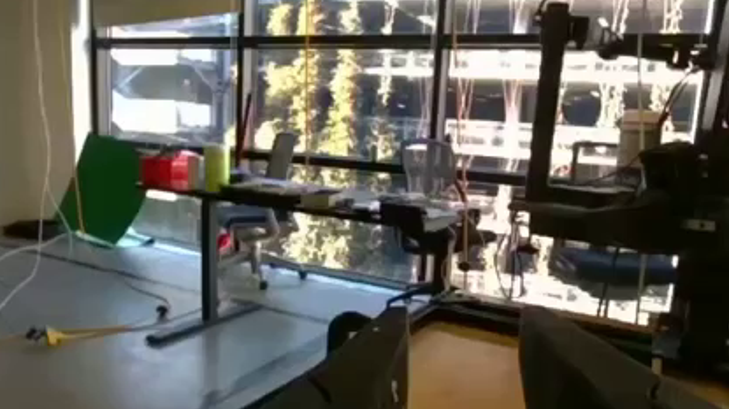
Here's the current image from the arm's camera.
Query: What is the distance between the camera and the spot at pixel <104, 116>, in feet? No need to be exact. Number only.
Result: 14
